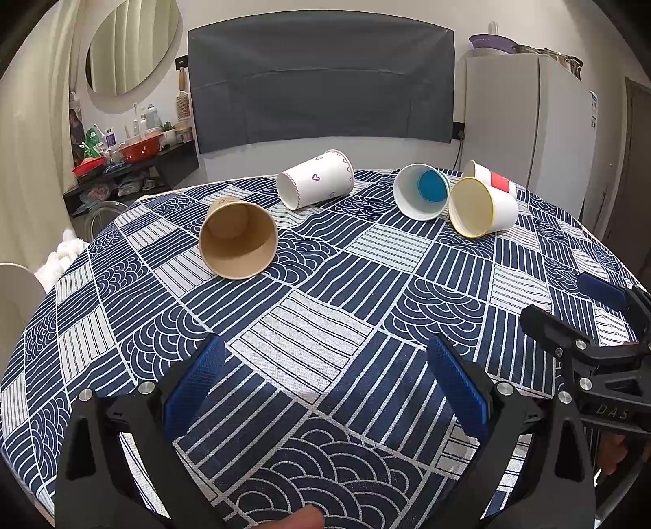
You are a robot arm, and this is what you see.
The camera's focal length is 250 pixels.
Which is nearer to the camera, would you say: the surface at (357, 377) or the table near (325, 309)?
the surface at (357, 377)

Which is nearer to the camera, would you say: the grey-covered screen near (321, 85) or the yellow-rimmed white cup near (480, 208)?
the yellow-rimmed white cup

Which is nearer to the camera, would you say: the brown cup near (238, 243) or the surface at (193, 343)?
the surface at (193, 343)

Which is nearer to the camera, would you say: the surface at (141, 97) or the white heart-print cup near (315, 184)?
the white heart-print cup near (315, 184)

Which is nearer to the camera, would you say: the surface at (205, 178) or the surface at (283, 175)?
the surface at (283, 175)

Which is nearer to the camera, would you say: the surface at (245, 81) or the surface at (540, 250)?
the surface at (540, 250)

